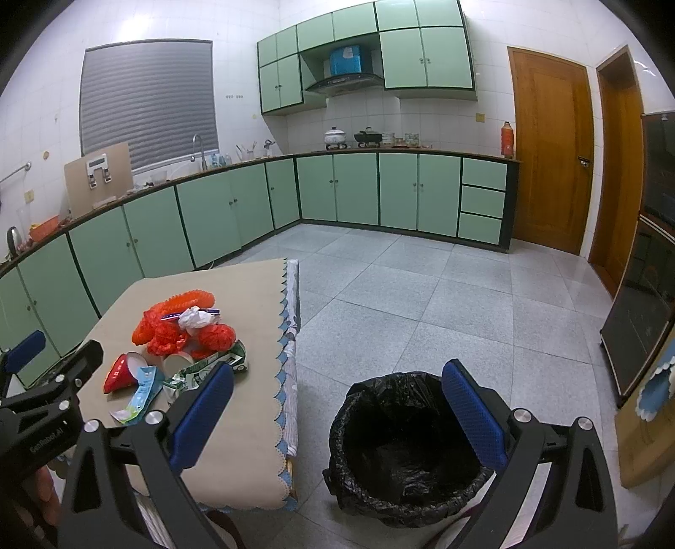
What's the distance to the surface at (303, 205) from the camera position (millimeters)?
2744

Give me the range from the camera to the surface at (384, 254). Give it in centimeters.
195.2

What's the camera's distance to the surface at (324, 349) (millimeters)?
1109

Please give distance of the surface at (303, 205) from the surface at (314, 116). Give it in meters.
1.215

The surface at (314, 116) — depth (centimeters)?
268.6

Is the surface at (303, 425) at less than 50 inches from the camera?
Yes.

